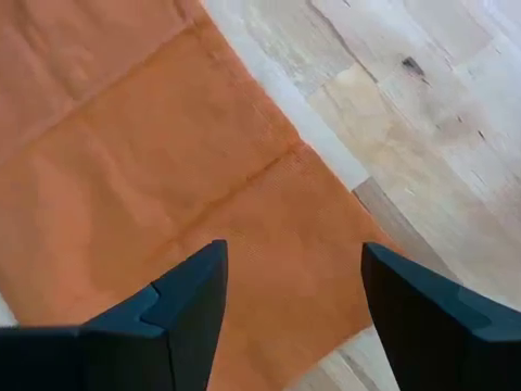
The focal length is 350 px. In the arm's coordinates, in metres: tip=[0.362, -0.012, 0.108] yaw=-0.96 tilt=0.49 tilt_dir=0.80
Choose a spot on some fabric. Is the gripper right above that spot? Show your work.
Fabric: at (113, 151)
Where the gripper would land: (298, 248)
Gap right in the image ≈ -0.129 m
Gap up in the image ≈ 0.066 m
Image right, in the arm's axes = (cos(yaw), sin(yaw)) = (cos(-0.96), sin(-0.96)) = (0.574, -0.819)
Image up, in the arm's axes = (-sin(yaw), cos(yaw)) = (0.819, 0.574)
Move = gap right × image right + gap up × image up = -0.129 × (0.574, -0.819) + 0.066 × (0.819, 0.574) = (-0.020, 0.144) m
Target = tip + move = (0.362, -0.012) + (-0.020, 0.144) = (0.342, 0.132) m
Distance to move = √((-0.020)² + 0.144²) = 0.145 m
Lined up (within 0.02 m)? 0.145 ≥ 0.02, so no
